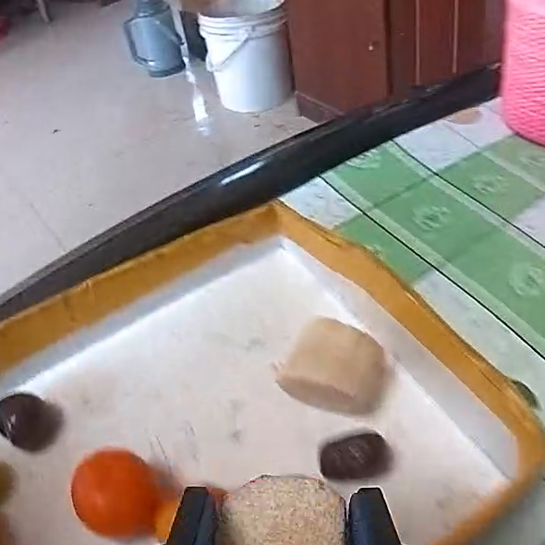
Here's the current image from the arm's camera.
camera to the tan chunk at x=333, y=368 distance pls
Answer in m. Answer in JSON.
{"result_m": 0.217}
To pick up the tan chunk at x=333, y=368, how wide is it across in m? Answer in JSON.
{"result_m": 0.039}
